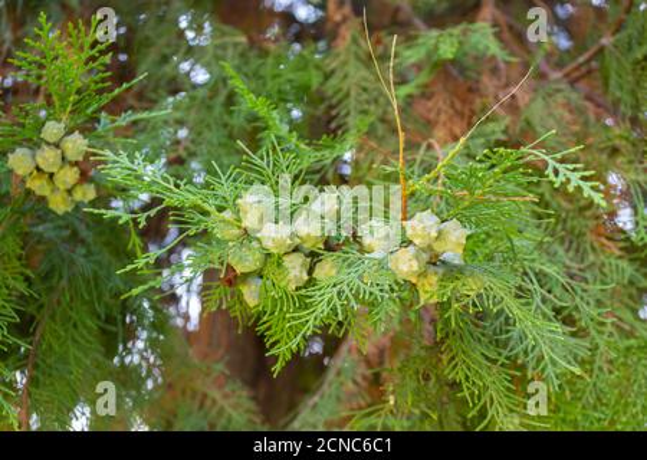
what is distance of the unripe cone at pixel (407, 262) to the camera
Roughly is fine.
692 millimetres.

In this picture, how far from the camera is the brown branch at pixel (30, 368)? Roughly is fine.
890 millimetres.

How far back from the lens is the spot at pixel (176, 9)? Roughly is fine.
1176 millimetres.

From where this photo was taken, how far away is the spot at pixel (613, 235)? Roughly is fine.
1004 millimetres.

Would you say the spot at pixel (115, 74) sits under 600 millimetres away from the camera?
No.

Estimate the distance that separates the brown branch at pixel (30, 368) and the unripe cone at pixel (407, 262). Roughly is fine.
325 millimetres.

